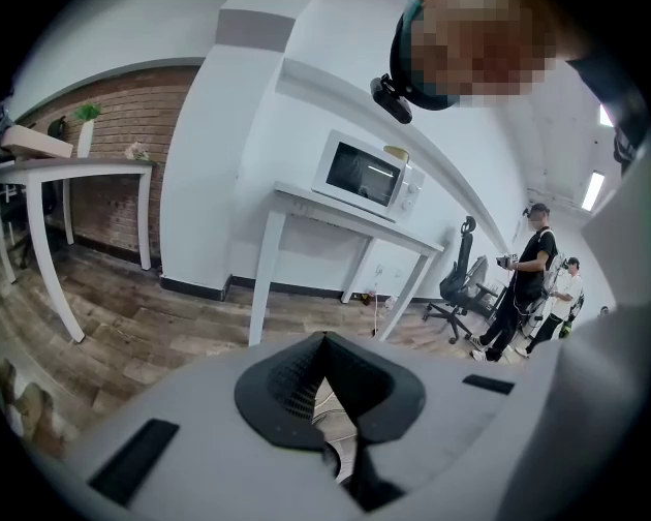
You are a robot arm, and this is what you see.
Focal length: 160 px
Query: Is the microwave at (368,179) or is the surface at (266,212) the farther one from the camera? Answer in a sentence.
Result: I think the surface at (266,212).
Query: Relative to the camera, is the surface at (272,189) farther off than the surface at (190,344)? True or false?
Result: true
Query: The surface at (279,120) or the surface at (445,344): which one is farther away from the camera? Tell me briefly.
Result: Looks like the surface at (445,344).
Query: How far is the surface at (328,401) from me, looking through this camera, in millimetres? Tell me briefly.
Result: 556 mm from the camera.
Query: Give me the depth of the surface at (345,234). Give it in millimetres. Answer in a sentence.
Result: It's about 1133 mm away.
Query: From the microwave at (368,179), how far is the surface at (445,344), in millimetres? Answer in a sentence.
Result: They're about 1640 mm apart.
